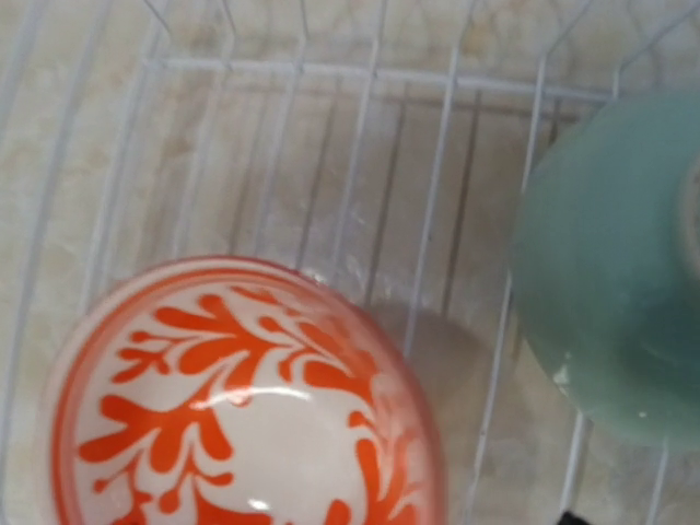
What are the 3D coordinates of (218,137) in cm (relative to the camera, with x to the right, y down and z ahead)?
(-5.4, -5.4, 23.3)

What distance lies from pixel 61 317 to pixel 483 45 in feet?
0.718

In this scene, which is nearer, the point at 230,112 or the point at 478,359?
the point at 478,359

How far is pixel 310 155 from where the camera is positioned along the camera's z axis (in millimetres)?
223

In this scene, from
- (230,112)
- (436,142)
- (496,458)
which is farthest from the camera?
(230,112)

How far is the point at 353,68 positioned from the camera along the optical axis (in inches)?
8.84

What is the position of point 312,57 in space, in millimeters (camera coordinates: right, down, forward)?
(-14, -87, 229)

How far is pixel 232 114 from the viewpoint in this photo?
0.233m

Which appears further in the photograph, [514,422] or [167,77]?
[167,77]

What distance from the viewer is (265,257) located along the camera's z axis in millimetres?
221

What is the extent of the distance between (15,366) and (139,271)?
8.3 centimetres

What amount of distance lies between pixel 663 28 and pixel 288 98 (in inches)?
6.25

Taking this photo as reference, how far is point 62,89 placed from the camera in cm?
25.7

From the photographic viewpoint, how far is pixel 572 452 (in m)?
0.187

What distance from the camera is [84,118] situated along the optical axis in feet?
0.824

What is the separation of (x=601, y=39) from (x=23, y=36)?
11.43 inches

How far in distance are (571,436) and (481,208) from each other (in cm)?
9.0

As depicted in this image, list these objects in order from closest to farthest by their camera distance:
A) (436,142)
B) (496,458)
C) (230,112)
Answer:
1. (496,458)
2. (436,142)
3. (230,112)

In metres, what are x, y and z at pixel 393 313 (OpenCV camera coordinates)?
(0.018, 0.019, 0.207)

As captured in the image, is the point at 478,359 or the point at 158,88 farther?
the point at 158,88

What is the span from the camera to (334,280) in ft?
0.701

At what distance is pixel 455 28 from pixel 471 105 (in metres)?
0.035

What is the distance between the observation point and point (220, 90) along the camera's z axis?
0.236m
